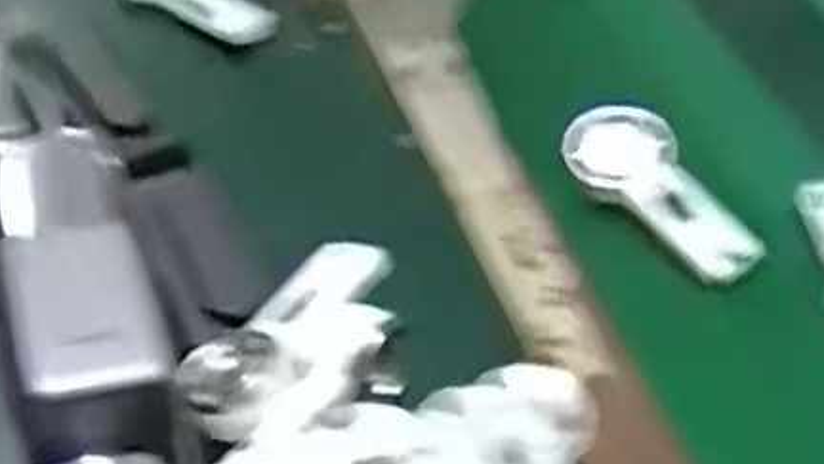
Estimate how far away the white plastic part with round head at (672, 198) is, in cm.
53.4
